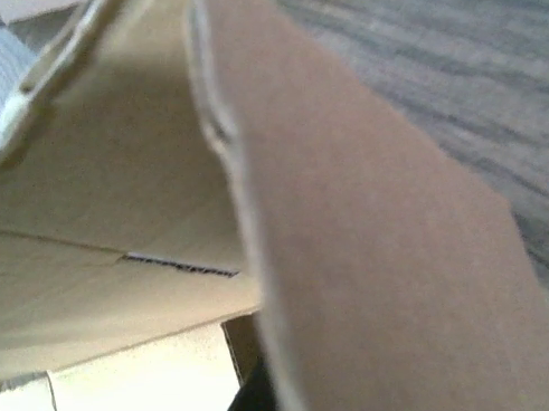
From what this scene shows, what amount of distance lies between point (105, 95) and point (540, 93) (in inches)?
3.66

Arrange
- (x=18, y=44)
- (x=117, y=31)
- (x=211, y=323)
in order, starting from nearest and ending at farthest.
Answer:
(x=117, y=31) < (x=211, y=323) < (x=18, y=44)

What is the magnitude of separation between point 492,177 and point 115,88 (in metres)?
0.087

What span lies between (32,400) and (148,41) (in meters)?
0.228

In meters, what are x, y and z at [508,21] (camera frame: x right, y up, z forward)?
(0.056, 0.044, 0.103)

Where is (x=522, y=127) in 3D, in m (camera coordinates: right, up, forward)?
(0.058, 0.018, 0.099)

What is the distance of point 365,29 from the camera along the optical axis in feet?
0.423

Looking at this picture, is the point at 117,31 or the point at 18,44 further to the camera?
the point at 18,44

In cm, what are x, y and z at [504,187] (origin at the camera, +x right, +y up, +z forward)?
(5.4, 0.4, 10.0)

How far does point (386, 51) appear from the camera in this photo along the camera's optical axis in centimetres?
12.4

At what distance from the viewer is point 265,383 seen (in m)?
0.071

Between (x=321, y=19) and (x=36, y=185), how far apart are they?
108mm

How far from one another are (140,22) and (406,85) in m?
0.087

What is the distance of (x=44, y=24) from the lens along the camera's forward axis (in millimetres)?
170

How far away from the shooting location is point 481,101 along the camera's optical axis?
106mm

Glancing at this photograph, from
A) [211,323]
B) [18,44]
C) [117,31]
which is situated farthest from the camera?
[18,44]

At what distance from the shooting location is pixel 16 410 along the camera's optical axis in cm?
22.2

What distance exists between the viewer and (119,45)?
5.0 centimetres

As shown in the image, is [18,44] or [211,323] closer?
[211,323]

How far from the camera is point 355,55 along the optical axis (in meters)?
0.130

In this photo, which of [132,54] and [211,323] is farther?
[211,323]

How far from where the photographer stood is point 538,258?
0.095m
